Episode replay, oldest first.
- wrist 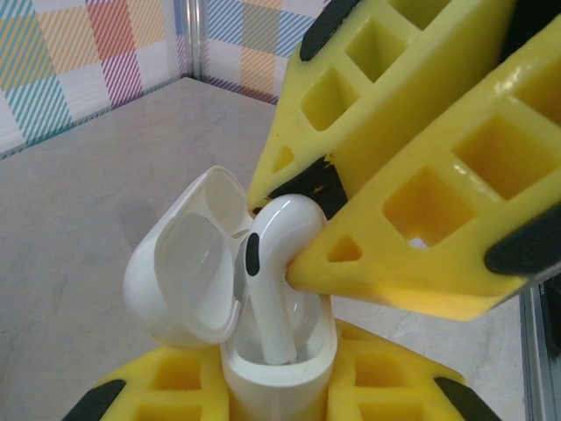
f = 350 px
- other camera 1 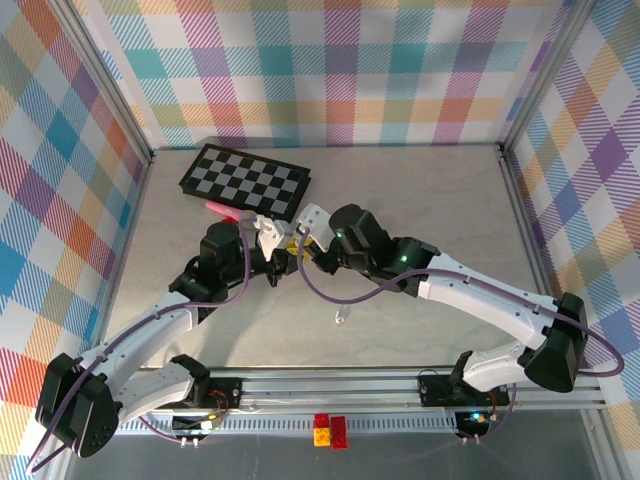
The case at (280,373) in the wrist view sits 2.1 in from the camera.
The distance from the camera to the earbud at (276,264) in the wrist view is 2.4 in.
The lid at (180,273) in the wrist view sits 2.3 in from the camera.
